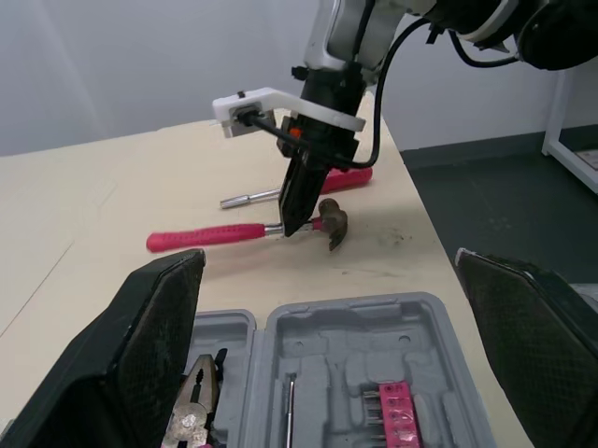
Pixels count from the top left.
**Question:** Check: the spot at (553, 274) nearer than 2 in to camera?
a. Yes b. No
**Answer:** b

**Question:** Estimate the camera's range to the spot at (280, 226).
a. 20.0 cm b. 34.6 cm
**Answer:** b

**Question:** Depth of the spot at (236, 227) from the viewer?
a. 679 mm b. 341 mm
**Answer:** b

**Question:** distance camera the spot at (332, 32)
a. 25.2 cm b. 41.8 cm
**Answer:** a

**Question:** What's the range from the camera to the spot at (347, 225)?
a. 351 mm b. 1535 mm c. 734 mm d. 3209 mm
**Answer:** a

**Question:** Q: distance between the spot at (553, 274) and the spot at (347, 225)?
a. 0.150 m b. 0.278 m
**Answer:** b

